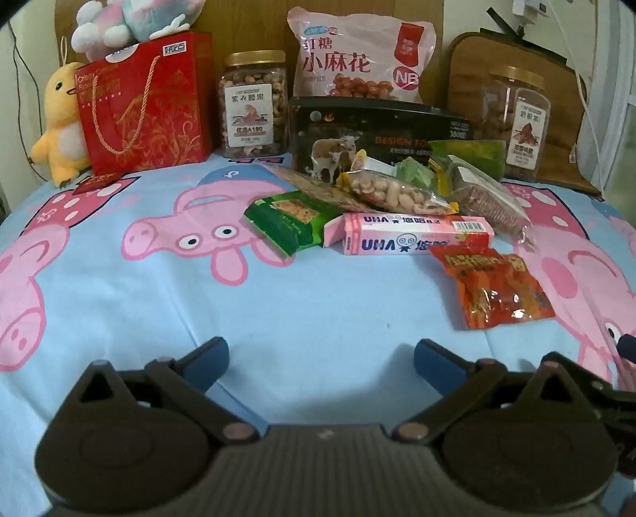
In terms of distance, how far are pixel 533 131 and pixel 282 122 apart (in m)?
0.354

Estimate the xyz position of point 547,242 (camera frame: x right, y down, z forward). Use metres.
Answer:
(0.216, -0.030, 0.229)

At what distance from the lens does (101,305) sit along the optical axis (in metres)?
0.157

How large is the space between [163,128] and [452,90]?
1.520 feet

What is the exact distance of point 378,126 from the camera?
26.5 centimetres

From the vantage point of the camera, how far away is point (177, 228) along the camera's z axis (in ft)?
0.749

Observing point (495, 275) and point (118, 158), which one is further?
point (118, 158)

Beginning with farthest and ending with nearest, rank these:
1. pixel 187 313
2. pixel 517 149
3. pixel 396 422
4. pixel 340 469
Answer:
pixel 517 149
pixel 187 313
pixel 396 422
pixel 340 469

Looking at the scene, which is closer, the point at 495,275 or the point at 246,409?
the point at 246,409

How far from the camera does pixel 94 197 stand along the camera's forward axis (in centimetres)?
28.9

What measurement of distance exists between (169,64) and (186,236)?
25.4 centimetres

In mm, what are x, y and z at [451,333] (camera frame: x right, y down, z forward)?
(71, 34, 154)

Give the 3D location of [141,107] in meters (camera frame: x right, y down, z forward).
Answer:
(-0.248, -0.222, 0.293)

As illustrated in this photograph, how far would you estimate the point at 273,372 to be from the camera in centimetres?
13.5

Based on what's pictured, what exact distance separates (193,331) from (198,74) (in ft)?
1.100

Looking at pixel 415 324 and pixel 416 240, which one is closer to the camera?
pixel 415 324

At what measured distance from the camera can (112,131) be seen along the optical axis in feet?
0.996

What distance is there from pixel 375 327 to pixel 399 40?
1.419ft

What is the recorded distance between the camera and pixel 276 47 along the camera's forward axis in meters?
0.364

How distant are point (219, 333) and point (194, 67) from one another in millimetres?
336

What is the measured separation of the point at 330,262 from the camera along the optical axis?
0.197m

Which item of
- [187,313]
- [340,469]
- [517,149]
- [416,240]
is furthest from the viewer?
[517,149]

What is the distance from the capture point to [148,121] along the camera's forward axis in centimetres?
31.0
